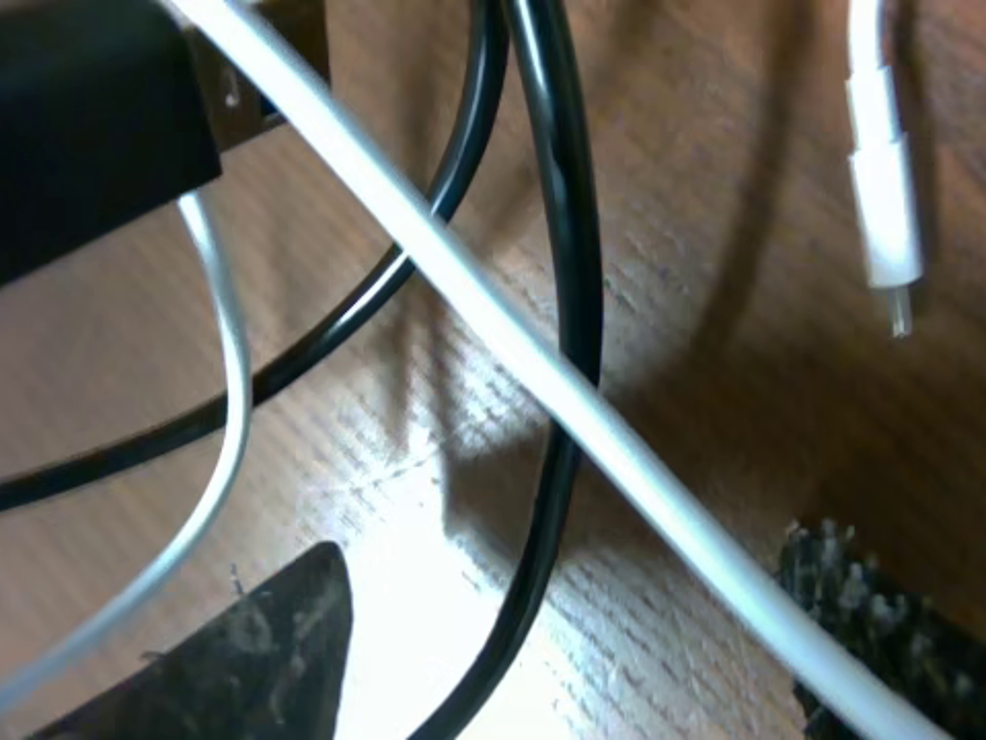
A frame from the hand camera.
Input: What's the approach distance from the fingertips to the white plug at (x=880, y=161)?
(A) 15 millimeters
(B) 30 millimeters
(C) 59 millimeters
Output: (A)
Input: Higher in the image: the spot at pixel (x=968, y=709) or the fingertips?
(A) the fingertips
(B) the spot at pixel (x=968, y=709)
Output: (A)
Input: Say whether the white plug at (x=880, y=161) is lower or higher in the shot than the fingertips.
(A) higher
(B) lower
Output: (A)
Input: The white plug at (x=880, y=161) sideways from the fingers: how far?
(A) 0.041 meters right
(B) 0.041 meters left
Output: (A)
